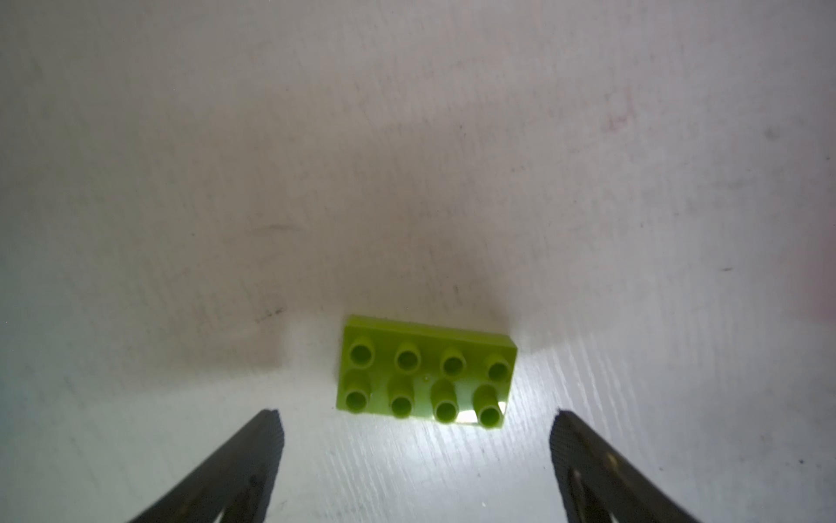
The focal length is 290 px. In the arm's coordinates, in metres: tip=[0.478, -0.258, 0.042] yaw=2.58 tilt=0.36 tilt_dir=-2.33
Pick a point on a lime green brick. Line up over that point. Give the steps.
Lime green brick: at (413, 371)
Going straight down, the gripper lands at: (414, 407)
Offset right in the picture ≈ -0.001 m
Offset up in the picture ≈ 0.013 m
Picture right, in the arm's axes = (cos(yaw), sin(yaw)) = (cos(2.58), sin(2.58)) = (-0.846, 0.533)
Picture up, in the arm's axes = (-sin(yaw), cos(yaw)) = (-0.533, -0.846)
Move = offset right × picture right + offset up × picture up = -0.001 × (-0.846, 0.533) + 0.013 × (-0.533, -0.846) = (-0.006, -0.012) m
Target = tip + move = (0.478, -0.258) + (-0.006, -0.012) = (0.472, -0.270) m
Length of the move = √((-0.006)² + (-0.012)²) = 0.013 m
Lined up already (within 0.02 m)? 0.013 < 0.02, so yes
